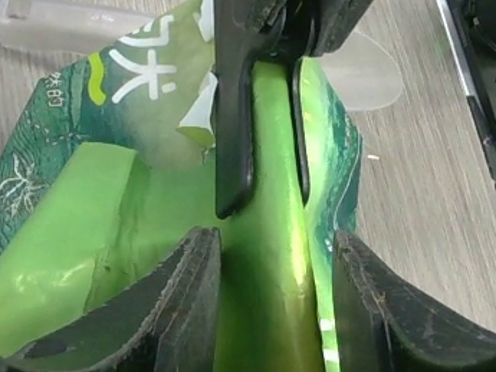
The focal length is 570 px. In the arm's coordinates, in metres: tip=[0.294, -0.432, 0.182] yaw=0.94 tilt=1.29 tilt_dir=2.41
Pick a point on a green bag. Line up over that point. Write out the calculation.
Green bag: pixel (108, 163)
Going straight down, the gripper lands at: (274, 241)
Gap right in the picture: about -0.043 m
Gap up in the picture: about 0.025 m
Picture right, in the arm's axes = (cos(yaw), sin(yaw)) = (cos(0.94), sin(0.94)) = (0.590, 0.808)
Picture up, in the arm's axes = (-sin(yaw), cos(yaw)) = (-0.808, 0.590)
Move = gap right * picture right + gap up * picture up = -0.043 * (0.590, 0.808) + 0.025 * (-0.808, 0.590) = (-0.046, -0.020) m
Goal = tip + move = (0.294, -0.432) + (-0.046, -0.020) = (0.248, -0.452) m
Length of the move = sqrt((-0.046)^2 + (-0.020)^2) = 0.050 m
Already lined up (within 0.02 m)? 0.050 >= 0.02, so no
